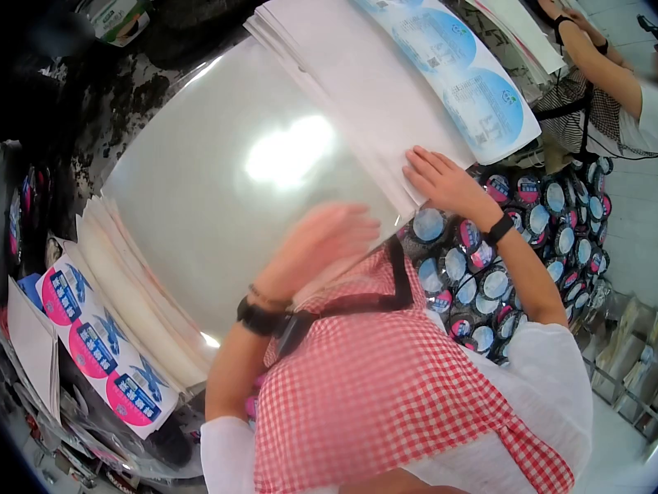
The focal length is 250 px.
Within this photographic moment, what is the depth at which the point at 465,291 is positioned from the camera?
1.117 metres

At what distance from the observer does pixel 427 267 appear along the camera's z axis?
1.028m

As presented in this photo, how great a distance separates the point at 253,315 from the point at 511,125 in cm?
50.9

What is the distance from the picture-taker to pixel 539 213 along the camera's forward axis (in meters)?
0.954

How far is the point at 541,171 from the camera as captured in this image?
937 mm

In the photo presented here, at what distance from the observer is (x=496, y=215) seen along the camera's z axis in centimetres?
33.1

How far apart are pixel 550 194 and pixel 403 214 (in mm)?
1140

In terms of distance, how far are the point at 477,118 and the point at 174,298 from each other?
62.8 centimetres

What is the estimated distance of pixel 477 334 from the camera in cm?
121.3

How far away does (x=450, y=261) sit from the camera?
1.038 meters

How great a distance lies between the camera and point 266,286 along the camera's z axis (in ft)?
0.977

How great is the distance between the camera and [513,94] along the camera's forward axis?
0.980 ft

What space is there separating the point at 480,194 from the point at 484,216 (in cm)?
3.5

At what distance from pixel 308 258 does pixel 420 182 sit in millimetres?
223

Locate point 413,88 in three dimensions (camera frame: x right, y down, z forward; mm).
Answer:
(142, -280, 364)

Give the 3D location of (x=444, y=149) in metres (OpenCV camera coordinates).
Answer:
(0.207, -0.179, 0.402)

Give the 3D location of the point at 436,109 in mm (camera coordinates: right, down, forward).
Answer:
(190, -251, 380)
